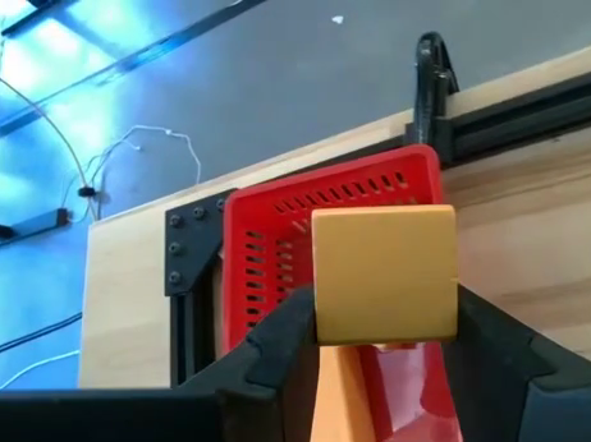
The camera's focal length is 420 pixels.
Planning a pinch grasp on the block at (384, 248): how wide is it in cm? Tell me briefly.
Roughly 3.0 cm.
I want to know how far the block at (384, 248) is from the camera. Use cm. Tell me briefly.
I'd estimate 8.8 cm.
